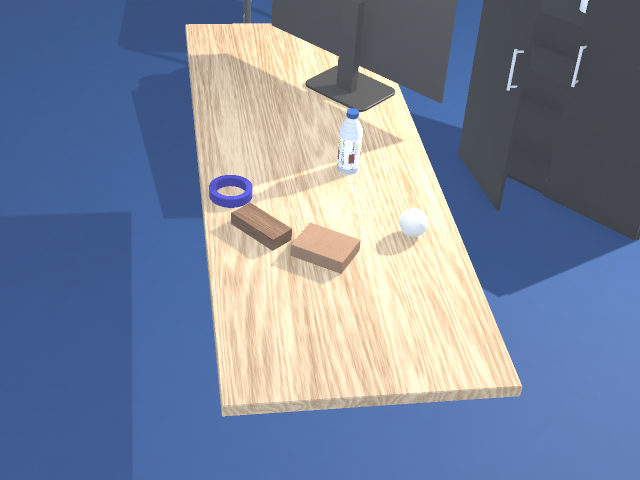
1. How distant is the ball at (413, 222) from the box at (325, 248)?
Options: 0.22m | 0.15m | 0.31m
0.22m
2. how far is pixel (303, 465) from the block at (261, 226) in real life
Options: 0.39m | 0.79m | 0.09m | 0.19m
0.79m
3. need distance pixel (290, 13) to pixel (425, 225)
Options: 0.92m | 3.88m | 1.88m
0.92m
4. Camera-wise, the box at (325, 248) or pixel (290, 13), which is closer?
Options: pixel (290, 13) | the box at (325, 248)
the box at (325, 248)
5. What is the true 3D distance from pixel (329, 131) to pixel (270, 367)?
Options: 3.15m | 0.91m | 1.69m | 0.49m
0.91m
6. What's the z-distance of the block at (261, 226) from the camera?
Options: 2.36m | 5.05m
2.36m
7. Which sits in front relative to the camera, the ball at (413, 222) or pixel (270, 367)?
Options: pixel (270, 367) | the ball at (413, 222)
pixel (270, 367)
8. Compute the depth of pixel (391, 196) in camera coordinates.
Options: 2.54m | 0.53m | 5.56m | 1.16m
2.54m
